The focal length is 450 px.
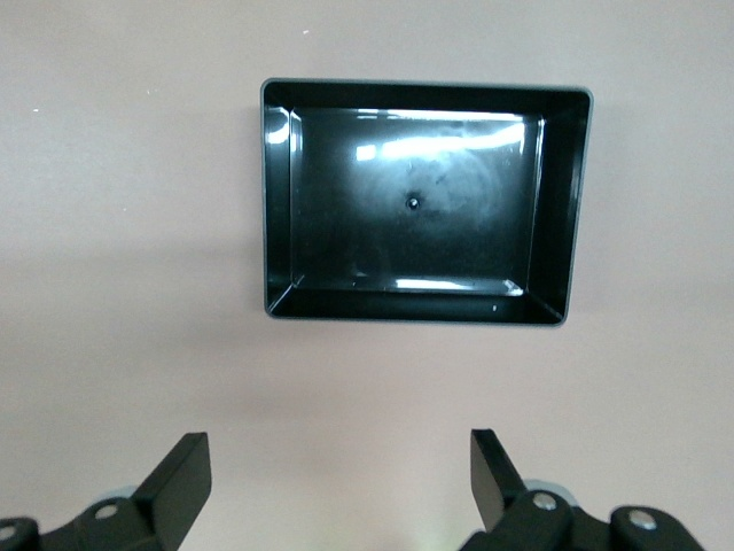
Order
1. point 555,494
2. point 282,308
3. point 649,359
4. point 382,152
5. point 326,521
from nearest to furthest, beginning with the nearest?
point 555,494 < point 282,308 < point 382,152 < point 649,359 < point 326,521

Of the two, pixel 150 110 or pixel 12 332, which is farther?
pixel 12 332

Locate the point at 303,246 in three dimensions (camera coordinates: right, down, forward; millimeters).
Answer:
(-83, -39, 558)

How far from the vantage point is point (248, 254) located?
1.837 ft

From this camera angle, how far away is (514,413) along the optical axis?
599mm

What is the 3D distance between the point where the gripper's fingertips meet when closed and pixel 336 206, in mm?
411

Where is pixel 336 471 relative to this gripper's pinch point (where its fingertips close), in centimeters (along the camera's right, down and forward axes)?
(-3.6, 21.4, 46.0)

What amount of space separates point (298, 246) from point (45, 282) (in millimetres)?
335

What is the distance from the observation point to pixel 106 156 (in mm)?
534

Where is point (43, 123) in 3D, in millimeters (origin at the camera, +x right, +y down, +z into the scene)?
(-392, -185, 527)

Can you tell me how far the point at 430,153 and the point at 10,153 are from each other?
1.671 feet

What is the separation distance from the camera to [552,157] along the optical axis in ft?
1.657

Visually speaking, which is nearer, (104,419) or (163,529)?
(163,529)

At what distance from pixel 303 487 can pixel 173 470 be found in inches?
22.25

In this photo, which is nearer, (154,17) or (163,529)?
(163,529)

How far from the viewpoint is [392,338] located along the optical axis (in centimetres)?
58.1

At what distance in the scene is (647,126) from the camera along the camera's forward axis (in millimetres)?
517

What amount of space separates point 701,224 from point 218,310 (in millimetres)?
614

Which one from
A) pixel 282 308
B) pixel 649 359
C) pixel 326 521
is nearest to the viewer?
pixel 282 308

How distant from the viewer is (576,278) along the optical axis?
55.9 centimetres

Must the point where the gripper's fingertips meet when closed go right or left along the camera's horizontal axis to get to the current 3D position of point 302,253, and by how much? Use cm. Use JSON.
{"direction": "left", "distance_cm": 7.4}

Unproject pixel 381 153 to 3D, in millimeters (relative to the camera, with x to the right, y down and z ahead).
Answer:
(14, -148, 531)

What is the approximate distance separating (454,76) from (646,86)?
22.2cm

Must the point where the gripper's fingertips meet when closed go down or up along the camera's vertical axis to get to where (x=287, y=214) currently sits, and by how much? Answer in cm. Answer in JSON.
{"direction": "up", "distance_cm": 13.7}

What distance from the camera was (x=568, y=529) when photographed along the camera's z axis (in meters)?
0.096

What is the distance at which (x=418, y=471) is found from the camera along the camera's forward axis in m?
0.621

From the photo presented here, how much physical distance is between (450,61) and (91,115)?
42.9 centimetres
